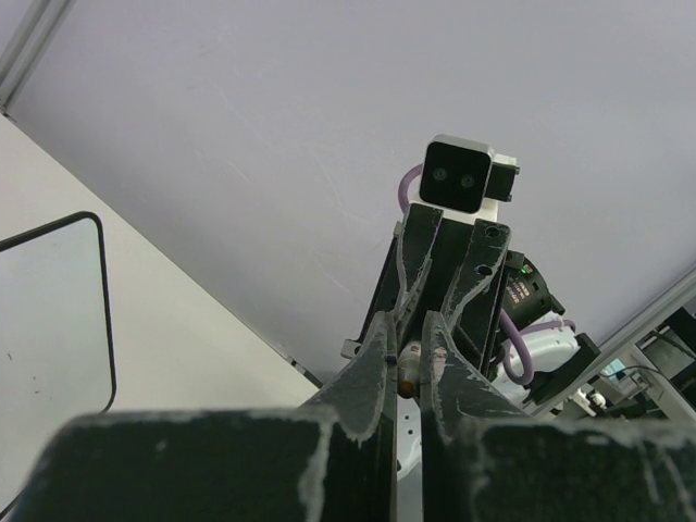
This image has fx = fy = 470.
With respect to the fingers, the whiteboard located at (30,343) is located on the left.
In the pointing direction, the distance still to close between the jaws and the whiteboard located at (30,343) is 9.8 cm.
